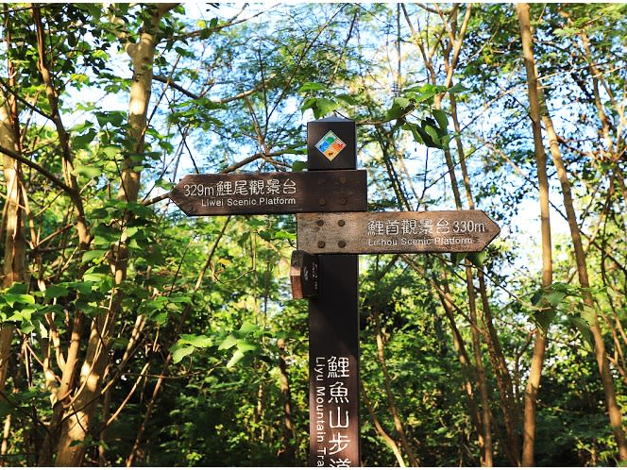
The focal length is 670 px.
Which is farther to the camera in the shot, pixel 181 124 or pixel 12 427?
pixel 12 427

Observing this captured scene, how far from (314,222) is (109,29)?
60.4 inches

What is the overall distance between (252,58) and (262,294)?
2.41 m

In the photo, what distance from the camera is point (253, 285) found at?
5706 mm

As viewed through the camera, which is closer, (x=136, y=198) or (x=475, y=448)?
(x=136, y=198)

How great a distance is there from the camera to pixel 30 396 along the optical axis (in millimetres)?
2715

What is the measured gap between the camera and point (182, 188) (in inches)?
82.4

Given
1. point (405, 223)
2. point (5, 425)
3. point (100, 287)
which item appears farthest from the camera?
point (5, 425)

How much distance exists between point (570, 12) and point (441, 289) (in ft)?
6.82

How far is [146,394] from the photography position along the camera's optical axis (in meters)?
6.54

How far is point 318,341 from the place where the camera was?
78.9 inches

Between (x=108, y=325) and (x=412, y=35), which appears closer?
(x=108, y=325)

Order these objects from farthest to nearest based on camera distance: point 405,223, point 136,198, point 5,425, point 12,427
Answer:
point 12,427 → point 5,425 → point 136,198 → point 405,223

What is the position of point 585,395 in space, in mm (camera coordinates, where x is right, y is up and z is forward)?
(2543, -1503, 6200)

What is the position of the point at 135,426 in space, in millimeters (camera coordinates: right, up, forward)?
(-1679, -1804, 6344)

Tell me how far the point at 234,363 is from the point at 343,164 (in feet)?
2.22

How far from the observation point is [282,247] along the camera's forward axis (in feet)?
15.8

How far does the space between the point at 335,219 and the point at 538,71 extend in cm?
350

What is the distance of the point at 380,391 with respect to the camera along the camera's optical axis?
5.91 metres

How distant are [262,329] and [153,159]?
952 mm

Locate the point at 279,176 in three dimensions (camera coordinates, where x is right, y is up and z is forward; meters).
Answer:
(-0.10, 0.18, 2.05)

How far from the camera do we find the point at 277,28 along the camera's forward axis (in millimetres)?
4048

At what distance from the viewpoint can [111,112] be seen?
2518 millimetres
